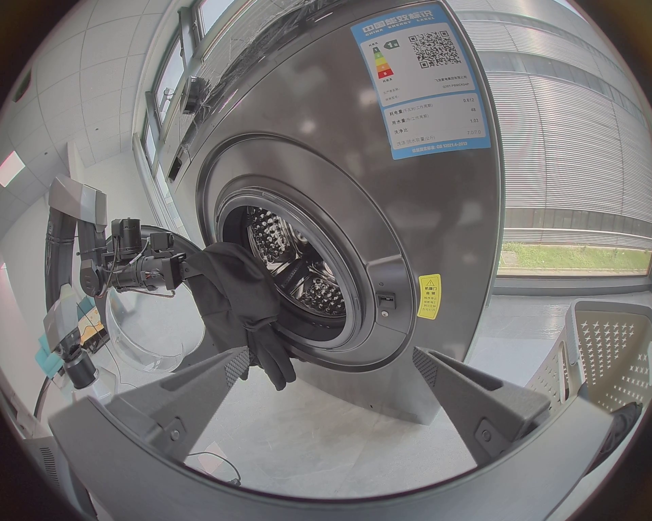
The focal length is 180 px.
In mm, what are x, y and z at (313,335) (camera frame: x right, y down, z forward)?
(-29, 162, 362)

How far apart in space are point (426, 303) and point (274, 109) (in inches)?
9.04

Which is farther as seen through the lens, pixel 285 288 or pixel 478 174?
pixel 285 288

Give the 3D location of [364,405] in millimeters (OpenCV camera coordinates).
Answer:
(108, 419, 414)

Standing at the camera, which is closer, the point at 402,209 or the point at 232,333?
the point at 402,209

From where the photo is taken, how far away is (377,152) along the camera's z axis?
111 millimetres

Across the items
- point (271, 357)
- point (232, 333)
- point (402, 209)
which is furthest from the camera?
point (271, 357)

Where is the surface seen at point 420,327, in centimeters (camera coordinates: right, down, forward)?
(10.1, 7.2, 17.1)

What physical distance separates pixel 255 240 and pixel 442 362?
0.452m

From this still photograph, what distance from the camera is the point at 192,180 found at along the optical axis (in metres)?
0.264

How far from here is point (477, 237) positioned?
0.103 m

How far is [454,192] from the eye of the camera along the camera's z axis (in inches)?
3.86

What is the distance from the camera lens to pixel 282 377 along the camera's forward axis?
0.375m

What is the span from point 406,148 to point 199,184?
33.1 centimetres

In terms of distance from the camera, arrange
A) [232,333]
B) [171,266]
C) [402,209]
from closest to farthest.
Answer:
[402,209]
[171,266]
[232,333]

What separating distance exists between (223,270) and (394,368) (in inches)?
12.34

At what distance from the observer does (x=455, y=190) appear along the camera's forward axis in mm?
97

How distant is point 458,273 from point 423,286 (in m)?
0.033

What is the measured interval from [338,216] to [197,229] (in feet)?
1.235

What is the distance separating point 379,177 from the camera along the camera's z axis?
12.0 centimetres

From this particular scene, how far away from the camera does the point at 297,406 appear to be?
48.5cm

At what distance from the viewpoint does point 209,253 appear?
0.860 feet

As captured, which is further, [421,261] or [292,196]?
[292,196]
